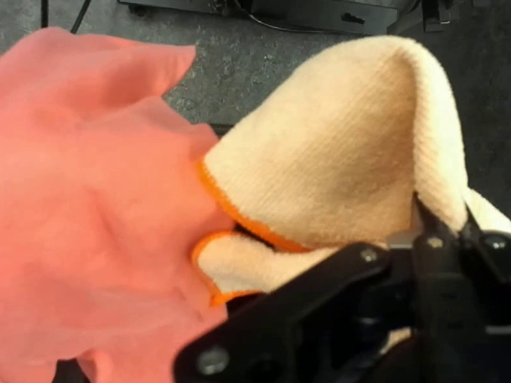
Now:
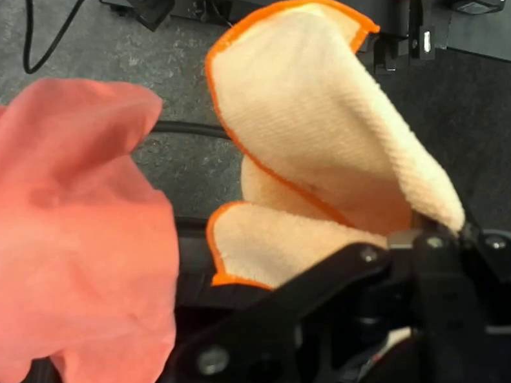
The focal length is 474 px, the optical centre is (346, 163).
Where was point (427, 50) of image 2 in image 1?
out of view
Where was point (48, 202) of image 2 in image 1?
[58, 128]
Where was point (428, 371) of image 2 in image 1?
on the gripper
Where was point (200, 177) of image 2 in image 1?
hidden
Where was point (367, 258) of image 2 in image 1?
on the gripper
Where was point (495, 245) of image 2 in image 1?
on the gripper
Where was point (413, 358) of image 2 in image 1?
on the gripper
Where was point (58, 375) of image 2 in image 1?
out of view
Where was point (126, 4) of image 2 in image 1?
[144, 2]
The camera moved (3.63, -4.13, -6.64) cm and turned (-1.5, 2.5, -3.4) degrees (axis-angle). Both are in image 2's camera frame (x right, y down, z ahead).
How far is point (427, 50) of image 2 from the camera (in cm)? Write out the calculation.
In image 1: out of view, so can't triangulate
Depth ≈ 45.8 cm
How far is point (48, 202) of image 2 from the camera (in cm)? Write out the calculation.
In image 1: (58, 128)
Lens distortion: small
Without the rotation = (58, 128) rotated by (1.5, -2.5, 3.4) degrees = (31, 96)
Disparity in y = 96 - 202 = -106 px
Pixels from centre = 96 - 163 = -67 px
Depth = (focal length * move down - pixels from centre * move ahead) / disparity = (474 * (-4.13) - (-67) * (-6.64)) / (-106) = (-1957.62 - 444.88) / (-106) = -2402.5 / (-106) = 22.7 cm
